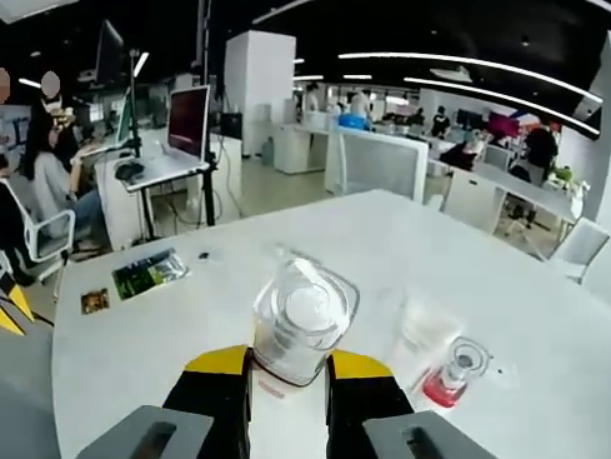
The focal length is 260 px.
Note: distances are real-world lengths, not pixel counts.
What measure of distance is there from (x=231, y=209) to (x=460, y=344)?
2214 mm

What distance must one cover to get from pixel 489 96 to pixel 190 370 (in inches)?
242.63

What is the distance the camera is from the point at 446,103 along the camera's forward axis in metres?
4.524

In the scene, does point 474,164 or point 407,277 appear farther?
point 474,164

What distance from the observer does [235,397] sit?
0.211ft

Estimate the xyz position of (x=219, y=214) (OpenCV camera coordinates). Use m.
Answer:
(-0.731, -0.128, 2.167)

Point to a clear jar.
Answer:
[303,318]

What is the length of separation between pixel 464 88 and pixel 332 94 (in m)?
2.899

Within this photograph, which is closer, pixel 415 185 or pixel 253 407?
pixel 253 407

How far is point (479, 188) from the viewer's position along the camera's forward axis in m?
1.807

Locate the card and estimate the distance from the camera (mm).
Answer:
(148, 274), 455 mm

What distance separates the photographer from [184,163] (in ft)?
2.447

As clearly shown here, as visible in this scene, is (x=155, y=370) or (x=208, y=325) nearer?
(x=155, y=370)

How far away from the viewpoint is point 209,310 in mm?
401

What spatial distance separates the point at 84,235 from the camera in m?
1.245

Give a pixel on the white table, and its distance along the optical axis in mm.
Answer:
(170, 340), 330 mm

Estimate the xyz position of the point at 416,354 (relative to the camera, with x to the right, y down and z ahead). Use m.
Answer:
(0.097, 0.106, 0.195)

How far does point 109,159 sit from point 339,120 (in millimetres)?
2471

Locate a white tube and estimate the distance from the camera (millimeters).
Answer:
(421, 324), 409 millimeters

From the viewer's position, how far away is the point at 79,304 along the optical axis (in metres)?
0.342

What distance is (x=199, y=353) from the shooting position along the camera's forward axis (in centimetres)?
32.2
